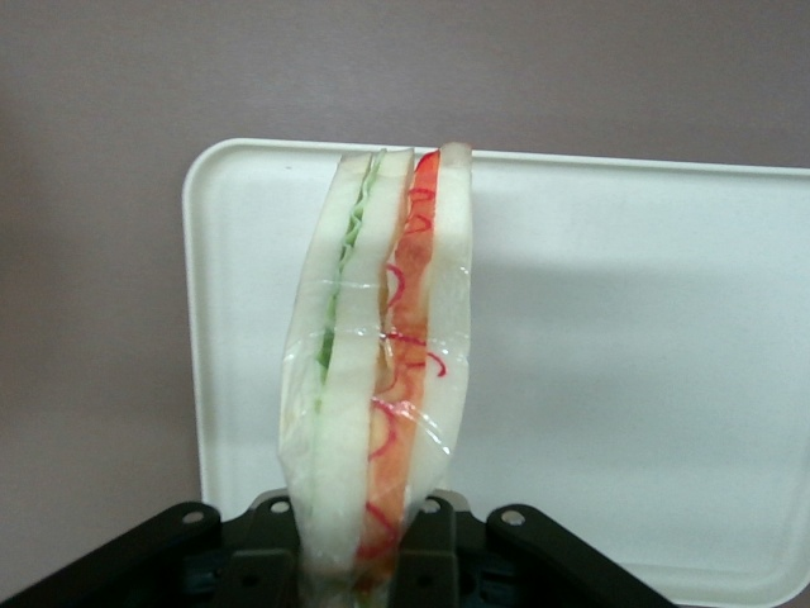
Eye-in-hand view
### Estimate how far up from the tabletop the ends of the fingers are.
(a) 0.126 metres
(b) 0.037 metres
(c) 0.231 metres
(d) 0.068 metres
(a) 0.126 metres

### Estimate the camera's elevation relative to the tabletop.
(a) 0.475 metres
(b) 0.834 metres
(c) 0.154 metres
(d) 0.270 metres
(d) 0.270 metres

